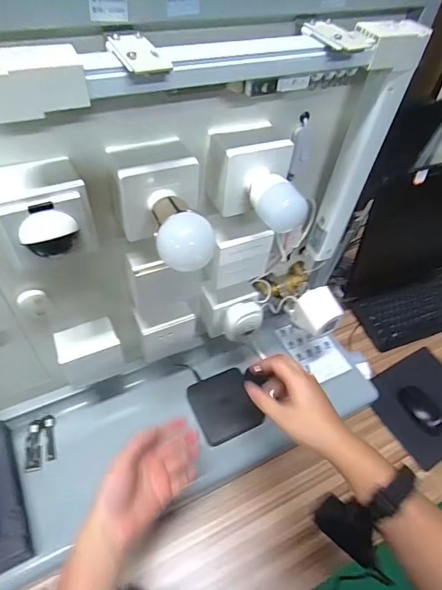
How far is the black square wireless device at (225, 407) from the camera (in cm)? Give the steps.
Endpoints: (192, 410), (263, 378)
Actual size ≈ 14.1 cm
Apparent size = sqrt((263 - 192)^2 + (410 - 378)^2) = 78 px
Focal length ≈ 380 px
Depth = focal length * actual size / apparent size = 380 * 14.1 / 78 = 68.7 cm
